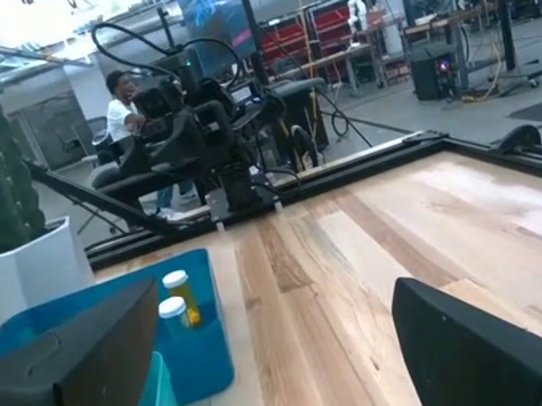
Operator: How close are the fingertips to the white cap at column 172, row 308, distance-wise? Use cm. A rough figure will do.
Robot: Looks like 31 cm.
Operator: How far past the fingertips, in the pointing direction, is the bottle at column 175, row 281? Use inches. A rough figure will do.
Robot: 13 in more.
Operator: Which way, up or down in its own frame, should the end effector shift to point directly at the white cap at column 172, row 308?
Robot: Move down.
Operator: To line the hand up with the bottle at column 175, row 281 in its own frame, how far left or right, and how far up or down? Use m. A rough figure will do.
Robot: Move the gripper 0.07 m to the left and 0.17 m down.
